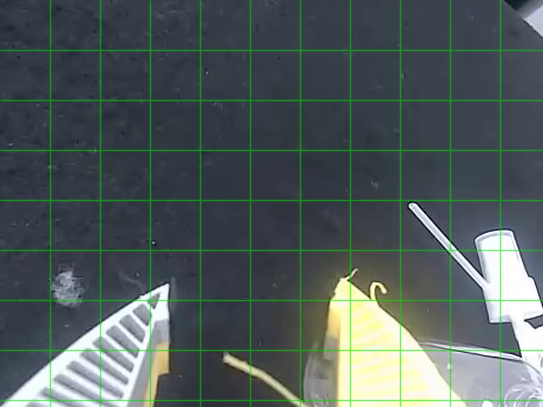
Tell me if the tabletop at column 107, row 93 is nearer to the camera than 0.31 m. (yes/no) Yes.
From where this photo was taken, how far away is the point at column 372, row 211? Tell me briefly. I'd say 0.253 m.
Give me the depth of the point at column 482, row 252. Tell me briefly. 0.268 m or so.
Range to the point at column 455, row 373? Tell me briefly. Approximately 0.195 m.
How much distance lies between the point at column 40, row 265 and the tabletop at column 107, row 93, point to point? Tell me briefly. Somewhere around 0.075 m.
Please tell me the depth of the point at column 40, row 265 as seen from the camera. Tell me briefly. Close to 0.174 m.
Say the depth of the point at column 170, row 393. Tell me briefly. 0.178 m.
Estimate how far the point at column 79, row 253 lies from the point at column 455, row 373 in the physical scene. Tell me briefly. Around 0.140 m, point to point.
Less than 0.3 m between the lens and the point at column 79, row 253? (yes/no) Yes.
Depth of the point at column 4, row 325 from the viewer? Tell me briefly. Maybe 0.163 m.
